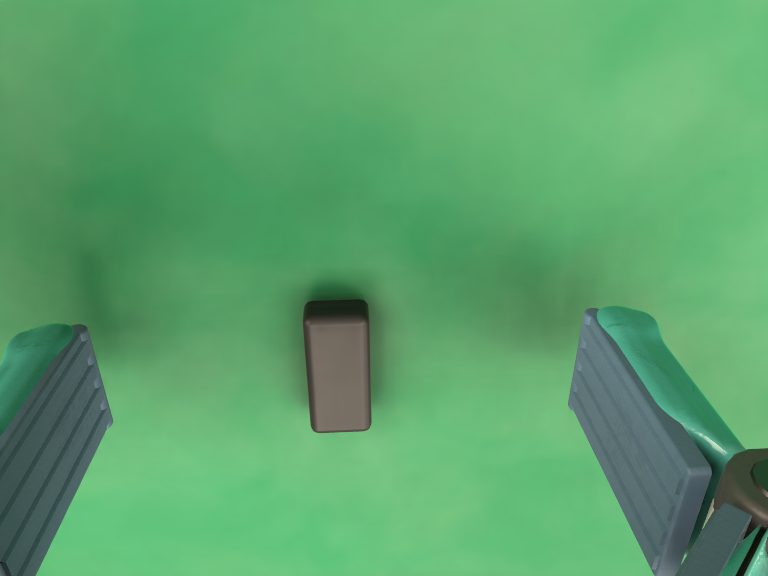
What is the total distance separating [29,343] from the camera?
0.119m

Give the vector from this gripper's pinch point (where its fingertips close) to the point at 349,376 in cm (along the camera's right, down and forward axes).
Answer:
(0.1, 0.4, 0.7)

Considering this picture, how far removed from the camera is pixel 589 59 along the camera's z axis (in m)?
0.120

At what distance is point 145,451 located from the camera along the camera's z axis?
0.532ft

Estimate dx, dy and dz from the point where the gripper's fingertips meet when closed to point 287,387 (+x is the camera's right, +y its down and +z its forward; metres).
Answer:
(-0.014, 0.008, 0.019)

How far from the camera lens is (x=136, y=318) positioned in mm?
143

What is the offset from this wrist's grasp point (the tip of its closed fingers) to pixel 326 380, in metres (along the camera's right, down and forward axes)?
(-0.004, 0.005, 0.008)

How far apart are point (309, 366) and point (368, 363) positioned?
0.013 meters

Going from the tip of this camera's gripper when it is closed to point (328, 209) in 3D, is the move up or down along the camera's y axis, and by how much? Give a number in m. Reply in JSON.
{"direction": "up", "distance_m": 0.031}

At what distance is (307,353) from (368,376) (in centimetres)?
1.5

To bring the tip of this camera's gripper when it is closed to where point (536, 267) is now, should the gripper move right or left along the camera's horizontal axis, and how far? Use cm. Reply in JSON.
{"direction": "right", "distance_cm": 4.1}

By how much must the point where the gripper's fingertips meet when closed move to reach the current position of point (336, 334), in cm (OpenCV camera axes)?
(-0.1, -0.6, 0.2)

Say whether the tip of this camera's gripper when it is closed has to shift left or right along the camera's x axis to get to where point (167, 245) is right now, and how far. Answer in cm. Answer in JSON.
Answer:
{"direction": "left", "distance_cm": 3.5}

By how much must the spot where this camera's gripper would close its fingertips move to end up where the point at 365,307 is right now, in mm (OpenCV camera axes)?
(5, -11, 4)

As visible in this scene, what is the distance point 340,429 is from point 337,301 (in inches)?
1.21

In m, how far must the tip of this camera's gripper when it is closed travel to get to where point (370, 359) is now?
0.010

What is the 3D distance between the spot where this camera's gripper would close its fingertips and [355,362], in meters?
0.006

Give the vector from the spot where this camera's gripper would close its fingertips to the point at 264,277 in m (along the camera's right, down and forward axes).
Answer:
(-0.017, -0.018, 0.004)

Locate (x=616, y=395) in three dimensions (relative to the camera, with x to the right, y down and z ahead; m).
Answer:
(0.041, 0.019, 0.117)

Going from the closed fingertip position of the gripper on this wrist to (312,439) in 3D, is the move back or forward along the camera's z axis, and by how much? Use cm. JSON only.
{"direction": "forward", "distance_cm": 2.8}
